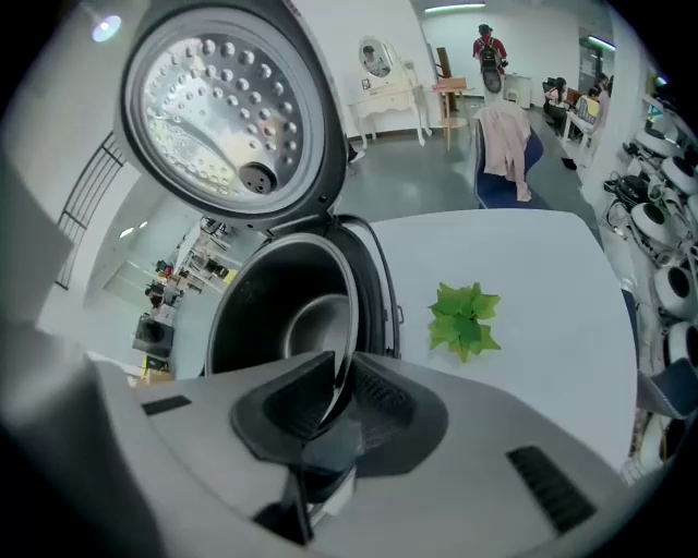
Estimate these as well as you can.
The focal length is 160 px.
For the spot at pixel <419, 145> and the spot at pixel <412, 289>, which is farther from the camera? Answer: spot at pixel <419, 145>
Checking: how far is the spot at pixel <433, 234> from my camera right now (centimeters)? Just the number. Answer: 34.5
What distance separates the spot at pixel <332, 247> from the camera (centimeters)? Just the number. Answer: 13.4
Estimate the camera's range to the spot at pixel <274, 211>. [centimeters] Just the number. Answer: 20.6
